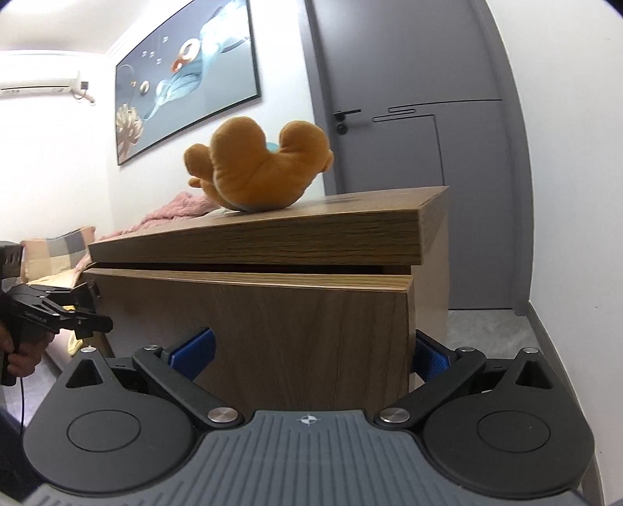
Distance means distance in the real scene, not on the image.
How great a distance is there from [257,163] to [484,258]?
1.257 m

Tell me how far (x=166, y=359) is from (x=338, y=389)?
0.076 m

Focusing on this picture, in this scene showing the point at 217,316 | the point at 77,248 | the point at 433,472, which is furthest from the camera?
the point at 77,248

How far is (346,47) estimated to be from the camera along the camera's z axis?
112.2cm

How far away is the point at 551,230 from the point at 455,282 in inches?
22.07

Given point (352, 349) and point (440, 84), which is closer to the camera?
point (352, 349)

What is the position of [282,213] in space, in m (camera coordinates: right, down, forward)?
(-0.017, -0.029, 0.176)

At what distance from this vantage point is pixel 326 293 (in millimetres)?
111

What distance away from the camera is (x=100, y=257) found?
0.964 feet

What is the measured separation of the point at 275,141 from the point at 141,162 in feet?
3.897

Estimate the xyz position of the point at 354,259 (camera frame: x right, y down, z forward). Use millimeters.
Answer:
(21, -1, 136)

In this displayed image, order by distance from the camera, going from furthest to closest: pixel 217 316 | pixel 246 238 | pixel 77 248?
pixel 77 248 > pixel 246 238 > pixel 217 316

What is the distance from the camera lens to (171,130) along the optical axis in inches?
63.17

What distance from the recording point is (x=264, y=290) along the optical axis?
12.3cm

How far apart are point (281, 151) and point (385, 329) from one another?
171 millimetres

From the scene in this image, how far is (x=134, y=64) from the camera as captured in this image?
1.612 m

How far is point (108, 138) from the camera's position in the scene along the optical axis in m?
1.955

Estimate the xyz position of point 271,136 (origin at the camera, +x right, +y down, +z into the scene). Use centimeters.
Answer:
(-19.5, -62.5, 136.7)

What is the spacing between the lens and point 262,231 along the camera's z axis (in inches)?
6.20

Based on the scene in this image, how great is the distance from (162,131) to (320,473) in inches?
82.17

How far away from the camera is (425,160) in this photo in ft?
3.787

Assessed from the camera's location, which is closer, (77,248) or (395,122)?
(395,122)

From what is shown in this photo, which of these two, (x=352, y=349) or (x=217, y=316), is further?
(x=217, y=316)
